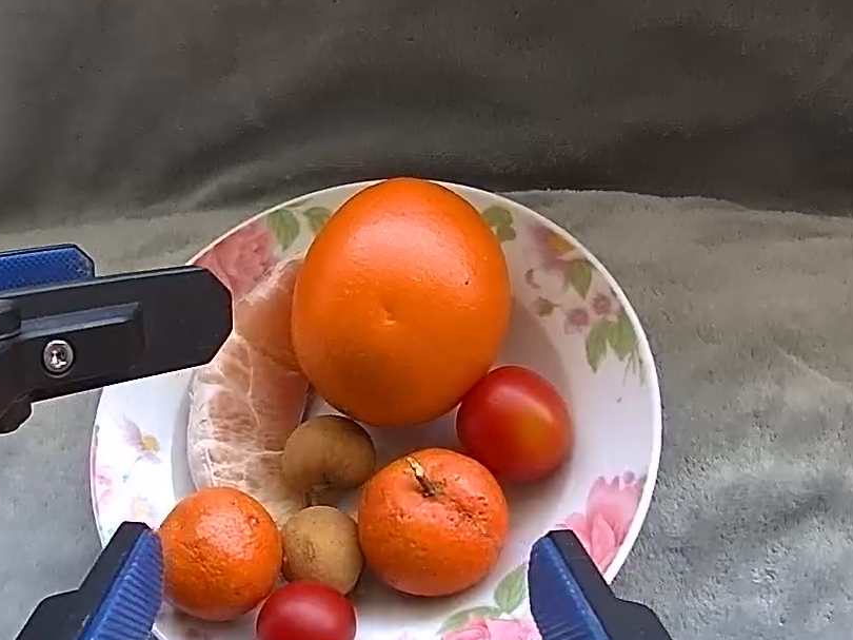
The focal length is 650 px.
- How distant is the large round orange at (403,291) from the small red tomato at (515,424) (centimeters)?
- 4.8 centimeters
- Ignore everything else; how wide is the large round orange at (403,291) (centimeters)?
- 6.9 centimeters
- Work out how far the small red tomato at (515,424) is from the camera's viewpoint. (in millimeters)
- 174 millimeters
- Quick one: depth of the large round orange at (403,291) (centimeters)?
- 17.0 centimeters
